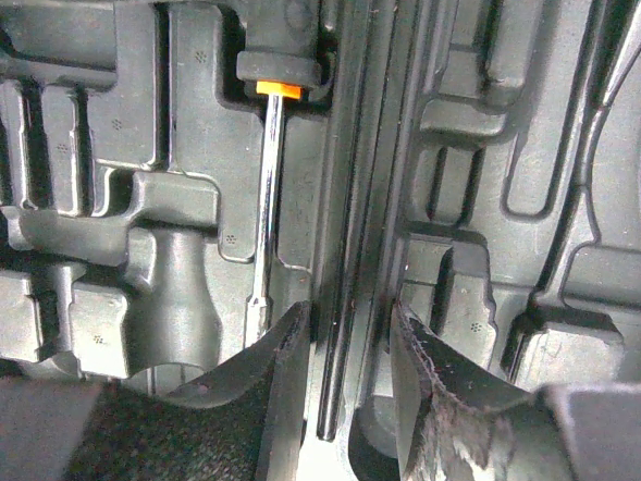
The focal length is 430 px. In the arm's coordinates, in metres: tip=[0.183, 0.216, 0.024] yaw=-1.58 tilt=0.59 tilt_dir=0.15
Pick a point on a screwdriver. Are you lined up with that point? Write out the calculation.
Screwdriver: pixel (257, 319)
Where the gripper would land: (350, 311)
Offset right in the image ≈ -0.032 m
Offset up in the image ≈ -0.002 m
Image right, in the arm's axes = (cos(yaw), sin(yaw)) = (cos(-1.58), sin(-1.58)) = (-0.009, -1.000)
Image up, in the arm's axes = (-sin(yaw), cos(yaw)) = (1.000, -0.009)
Move = offset right · image right + offset up · image up = -0.032 · (-0.009, -1.000) + (-0.002) · (1.000, -0.009) = (-0.002, 0.032) m
Goal = tip + move = (0.183, 0.216) + (-0.002, 0.032) = (0.181, 0.248) m
Distance to move = √((-0.002)² + 0.032²) = 0.032 m
Lined up (within 0.02 m)? 0.032 ≥ 0.02, so no
